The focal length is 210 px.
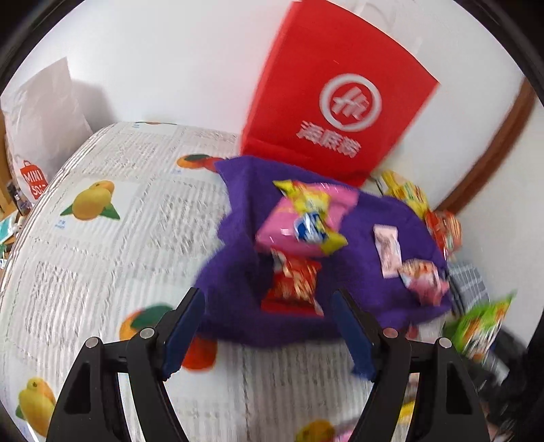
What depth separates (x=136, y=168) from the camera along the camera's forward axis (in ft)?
0.767

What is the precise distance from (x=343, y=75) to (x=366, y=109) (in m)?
0.061

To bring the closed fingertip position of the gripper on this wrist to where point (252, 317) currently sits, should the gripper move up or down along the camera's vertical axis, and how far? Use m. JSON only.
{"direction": "down", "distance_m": 0.021}

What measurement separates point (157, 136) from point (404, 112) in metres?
0.397

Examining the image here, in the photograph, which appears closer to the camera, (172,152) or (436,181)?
(172,152)

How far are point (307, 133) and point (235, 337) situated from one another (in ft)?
0.856

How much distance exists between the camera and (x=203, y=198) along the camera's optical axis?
0.241 m

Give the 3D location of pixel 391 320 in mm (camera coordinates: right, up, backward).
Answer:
(124, -85, -172)

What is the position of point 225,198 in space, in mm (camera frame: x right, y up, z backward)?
(-53, 48, -253)

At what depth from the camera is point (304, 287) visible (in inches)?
6.86

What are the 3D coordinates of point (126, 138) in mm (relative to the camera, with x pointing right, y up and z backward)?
(-241, 166, -265)

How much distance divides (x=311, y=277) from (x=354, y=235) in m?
0.137

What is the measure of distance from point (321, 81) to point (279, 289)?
23.9cm

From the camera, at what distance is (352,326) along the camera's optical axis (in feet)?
0.275

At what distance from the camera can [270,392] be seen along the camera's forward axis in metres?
0.135

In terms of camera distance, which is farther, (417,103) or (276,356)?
(417,103)

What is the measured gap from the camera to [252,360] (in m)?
0.149

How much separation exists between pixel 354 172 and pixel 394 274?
7.01 inches

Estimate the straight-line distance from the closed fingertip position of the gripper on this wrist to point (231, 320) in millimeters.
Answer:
33

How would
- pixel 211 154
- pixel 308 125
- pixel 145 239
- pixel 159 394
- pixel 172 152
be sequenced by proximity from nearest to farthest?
1. pixel 159 394
2. pixel 145 239
3. pixel 308 125
4. pixel 172 152
5. pixel 211 154

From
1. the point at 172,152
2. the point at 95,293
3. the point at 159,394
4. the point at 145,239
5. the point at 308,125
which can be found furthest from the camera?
the point at 172,152

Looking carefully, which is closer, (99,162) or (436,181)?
(99,162)

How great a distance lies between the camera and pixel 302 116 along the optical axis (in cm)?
24.0

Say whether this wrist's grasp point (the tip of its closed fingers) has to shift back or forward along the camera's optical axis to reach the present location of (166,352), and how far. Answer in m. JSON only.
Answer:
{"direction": "back", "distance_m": 0.068}

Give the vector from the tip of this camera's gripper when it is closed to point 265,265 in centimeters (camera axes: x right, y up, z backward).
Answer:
(-0.3, 0.7, -7.2)

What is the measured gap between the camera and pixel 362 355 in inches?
2.70

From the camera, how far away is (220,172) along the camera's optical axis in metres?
0.260
